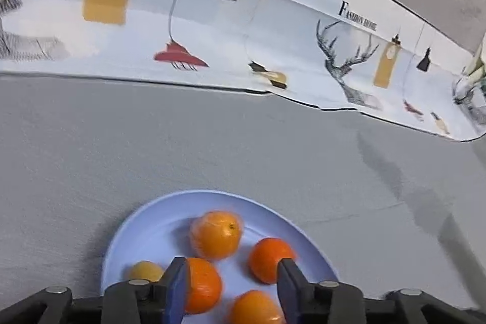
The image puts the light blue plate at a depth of 279 mm.
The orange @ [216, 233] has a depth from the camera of 274 mm.
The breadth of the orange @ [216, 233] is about 39 mm.
